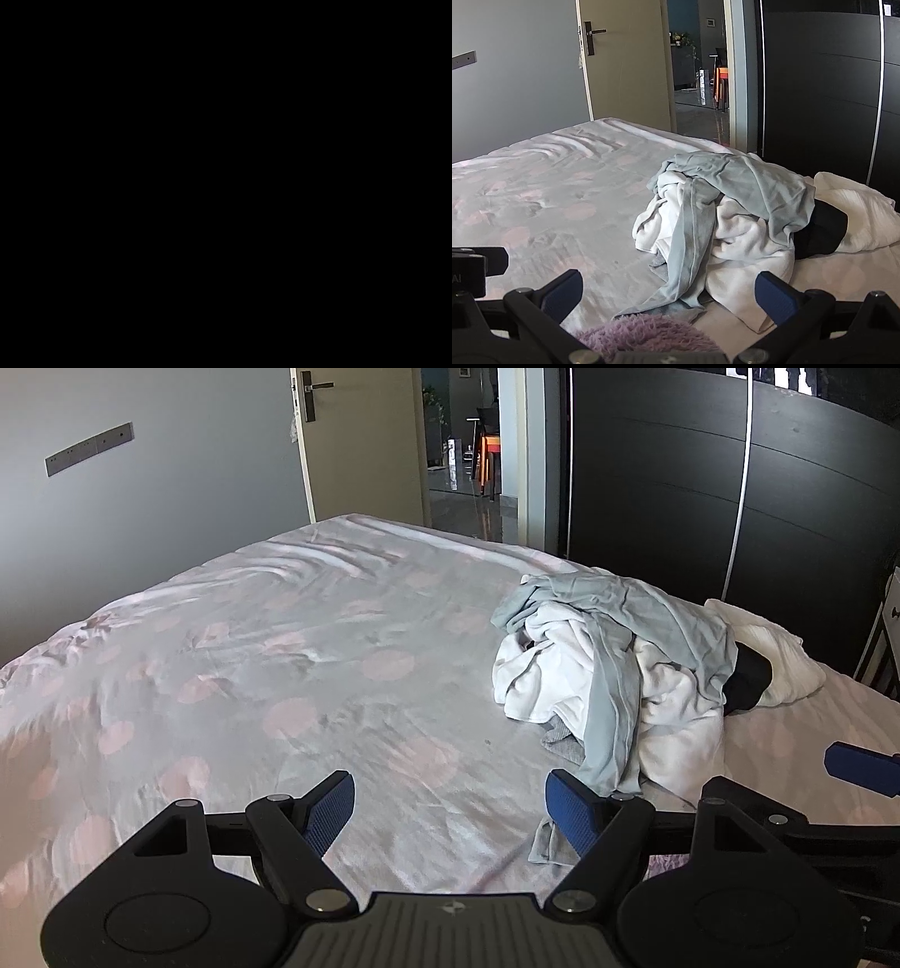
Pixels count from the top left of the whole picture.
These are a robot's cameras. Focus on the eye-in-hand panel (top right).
If you stretched a string from the purple fluffy cloth at <648, 335> straight to the white towel at <865, 211>, how long would it be?
A) 97.5 cm
B) 45.1 cm
=> B) 45.1 cm
Can you tell how far the trailing grey-green sleeve at <679, 284> is from the camera?
A) 50.1 cm
B) 34.4 cm
=> B) 34.4 cm
The purple fluffy cloth at <648, 335> and the pale grey-green garment at <733, 184>: which one is nearer to the camera?
A) the purple fluffy cloth
B) the pale grey-green garment
=> A) the purple fluffy cloth
